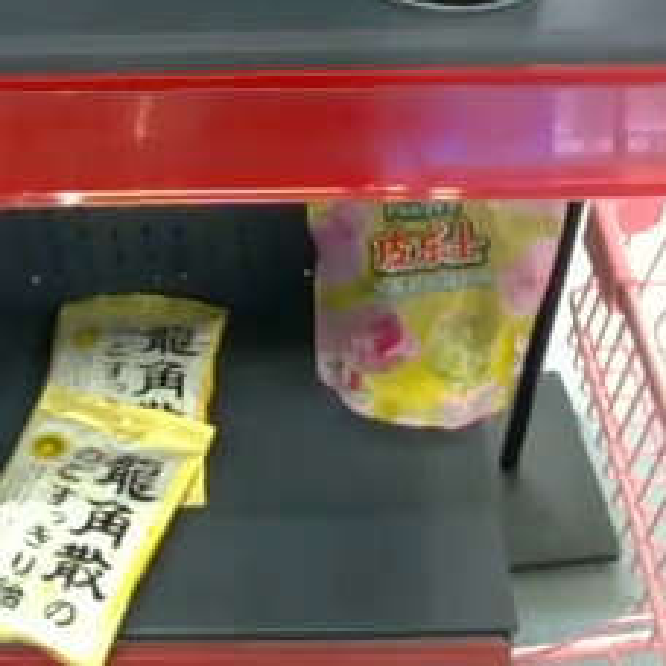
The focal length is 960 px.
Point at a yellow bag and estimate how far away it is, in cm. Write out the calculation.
Location: (51, 559)
Opposite edges: (13, 637), (125, 406)
Size in pixels = √((125 - 13)² + (637 - 406)²) = 257 px
Physical size ≈ 17.6 cm
Depth = focal length × physical size / size in pixels = 960 × 17.6 / 257 = 65.7 cm
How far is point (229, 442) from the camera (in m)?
0.706
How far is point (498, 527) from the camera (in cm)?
66.5
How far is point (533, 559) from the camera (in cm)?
117.7
